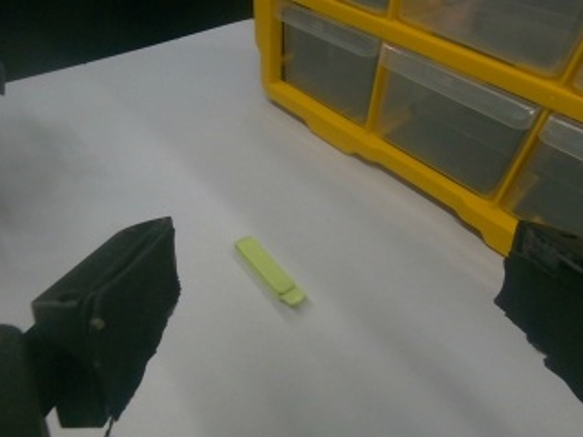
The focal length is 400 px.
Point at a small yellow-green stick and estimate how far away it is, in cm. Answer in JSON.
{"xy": [270, 270], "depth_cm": 25.9}
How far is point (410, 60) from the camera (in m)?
0.27
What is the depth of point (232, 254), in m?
0.28
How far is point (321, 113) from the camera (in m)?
0.37
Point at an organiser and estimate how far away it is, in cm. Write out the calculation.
Pixel: (452, 121)
Edges: (383, 96), (514, 152)
Size in pixels = sqrt((514 - 383)^2 + (152 - 96)^2) = 142 px
True size: about 10.7 cm
Depth = focal length * true size / size in pixels = 400 * 10.7 / 142 = 30.1 cm
